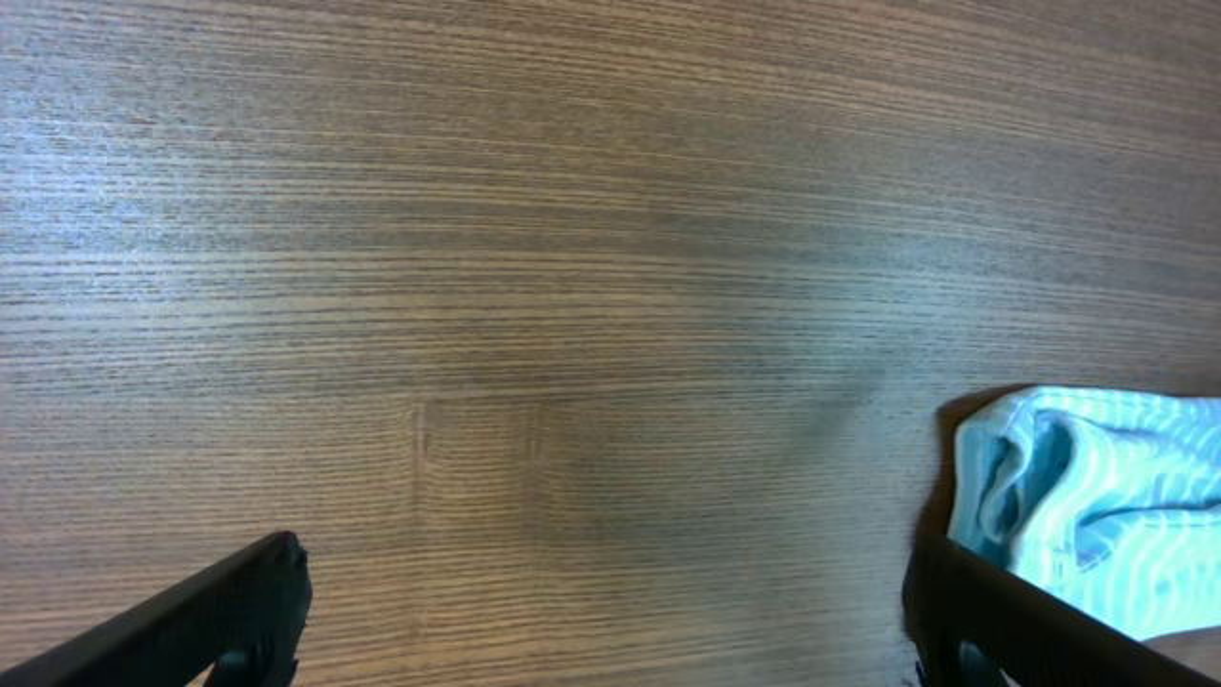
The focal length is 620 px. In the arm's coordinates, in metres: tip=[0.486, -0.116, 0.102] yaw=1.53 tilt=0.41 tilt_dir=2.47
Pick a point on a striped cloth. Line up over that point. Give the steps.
Striped cloth: at (1088, 464)
Spot straight below the gripper: (523, 405)
Offset right in the image: about 0.217 m
Offset up in the image: about -0.030 m
Image right, in the arm's axes = (cos(yaw), sin(yaw)) = (cos(1.53), sin(1.53)) = (0.041, 0.999)
Image up, in the arm's axes = (-sin(yaw), cos(yaw)) = (-0.999, 0.041)
Move = offset right * image right + offset up * image up = 0.217 * (0.041, 0.999) + (-0.030) * (-0.999, 0.041) = (0.039, 0.216) m
Target = tip + move = (0.486, -0.116) + (0.039, 0.216) = (0.525, 0.100) m
Distance to move = sqrt(0.039^2 + 0.216^2) = 0.219 m
Lined up before the move (within 0.02 m)? 0.219 >= 0.02, so no
